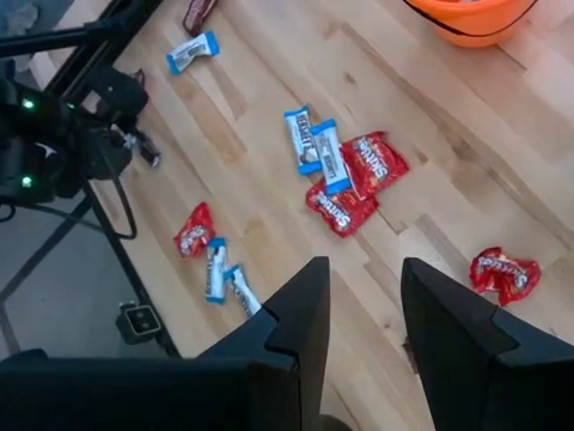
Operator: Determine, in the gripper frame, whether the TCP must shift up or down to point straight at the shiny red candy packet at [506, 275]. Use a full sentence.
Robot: To aim directly at the shiny red candy packet at [506, 275], the end effector must shift, in its own frame, down.
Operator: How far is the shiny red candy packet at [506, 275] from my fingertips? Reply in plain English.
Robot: Straight-line range from the fingertips to the shiny red candy packet at [506, 275]: 33.9 cm.
